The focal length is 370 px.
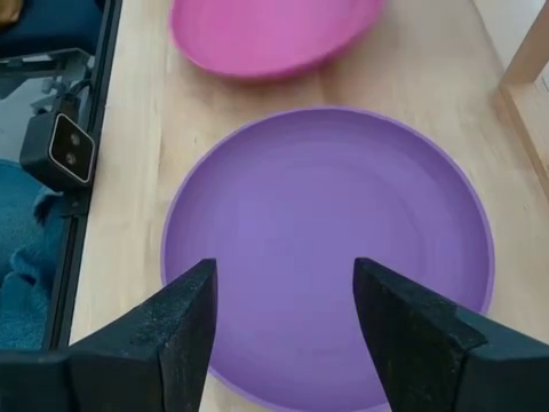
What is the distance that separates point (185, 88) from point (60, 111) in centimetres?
10.6

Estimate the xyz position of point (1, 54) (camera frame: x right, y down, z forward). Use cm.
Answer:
(-67.8, -37.7, 88.3)

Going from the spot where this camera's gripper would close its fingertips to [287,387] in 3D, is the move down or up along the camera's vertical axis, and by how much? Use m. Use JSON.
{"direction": "down", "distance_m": 0.081}

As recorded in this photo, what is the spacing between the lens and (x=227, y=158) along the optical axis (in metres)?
0.277

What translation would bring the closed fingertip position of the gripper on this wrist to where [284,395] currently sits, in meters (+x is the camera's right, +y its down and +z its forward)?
(0.001, 0.083, 0.091)

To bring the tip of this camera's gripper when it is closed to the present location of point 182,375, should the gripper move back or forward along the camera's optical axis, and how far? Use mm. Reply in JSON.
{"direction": "back", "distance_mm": 40}

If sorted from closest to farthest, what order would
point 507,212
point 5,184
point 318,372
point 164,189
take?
1. point 318,372
2. point 507,212
3. point 164,189
4. point 5,184

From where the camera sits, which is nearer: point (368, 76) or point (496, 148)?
point (496, 148)

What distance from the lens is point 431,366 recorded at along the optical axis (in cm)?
7.0

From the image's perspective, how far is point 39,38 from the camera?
85.8cm

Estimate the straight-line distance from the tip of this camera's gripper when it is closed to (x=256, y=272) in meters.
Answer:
0.136

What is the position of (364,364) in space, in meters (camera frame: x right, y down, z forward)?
(0.050, 0.089, 0.210)

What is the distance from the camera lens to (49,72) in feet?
3.173

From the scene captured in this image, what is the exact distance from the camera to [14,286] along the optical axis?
0.308 meters

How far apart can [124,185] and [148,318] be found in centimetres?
24.7

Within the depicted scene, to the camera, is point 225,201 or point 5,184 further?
point 5,184

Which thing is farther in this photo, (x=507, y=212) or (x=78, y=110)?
(x=78, y=110)

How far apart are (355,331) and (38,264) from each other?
10.47 inches

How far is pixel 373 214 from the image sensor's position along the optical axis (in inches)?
9.87

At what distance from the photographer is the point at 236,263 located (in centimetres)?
24.6

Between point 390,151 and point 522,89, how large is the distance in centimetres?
11.2

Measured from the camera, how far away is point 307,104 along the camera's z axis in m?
0.303

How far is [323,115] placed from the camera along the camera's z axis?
0.269 metres

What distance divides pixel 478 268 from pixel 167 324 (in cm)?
19.9

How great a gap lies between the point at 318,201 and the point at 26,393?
9.15 inches

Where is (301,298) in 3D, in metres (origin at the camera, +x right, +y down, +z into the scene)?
(0.016, 0.057, 0.233)

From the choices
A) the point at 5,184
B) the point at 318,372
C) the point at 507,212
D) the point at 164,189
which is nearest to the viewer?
the point at 318,372
